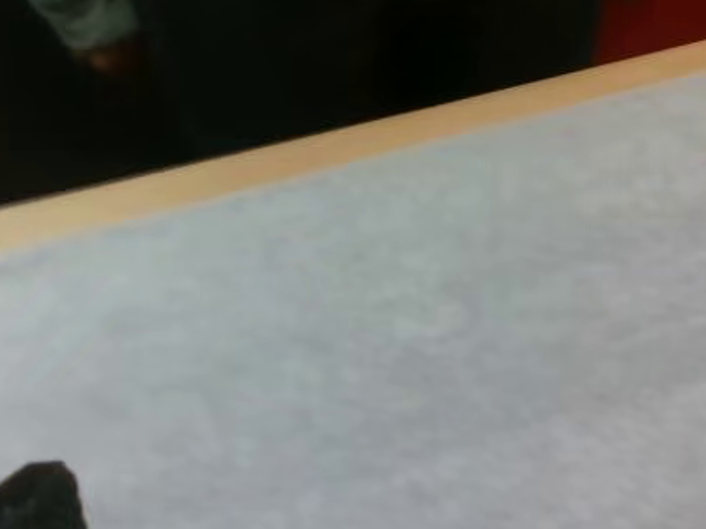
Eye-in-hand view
whats closer to the camera the spot at pixel (489, 246) or the spot at pixel (190, 464)
Reply in plain English.
Between the spot at pixel (489, 246) and the spot at pixel (190, 464), the one closer to the camera is the spot at pixel (190, 464).
So how far away from us is the spot at pixel (703, 268) in this picture in centimeters? No need to be exact. Reply in plain English.
The camera is separated from the spot at pixel (703, 268) by 60 cm.
depth check: the spot at pixel (466, 469) vs the spot at pixel (73, 172), which is farther
Reply in plain English.
Of the spot at pixel (466, 469) and the spot at pixel (73, 172), the one with the larger depth is the spot at pixel (73, 172).
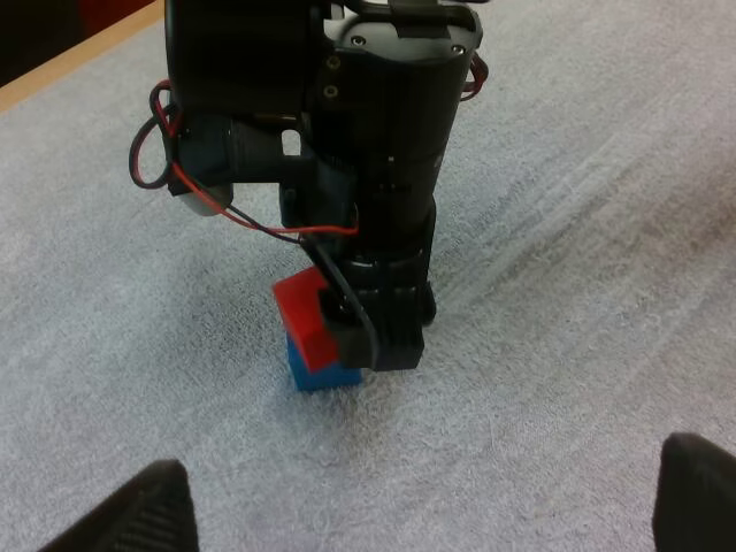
So how far away from us is the blue cube located at (313, 370) in this picture in centimeters? No need to be exact. Reply in plain English.
The camera is separated from the blue cube located at (313, 370) by 39 cm.
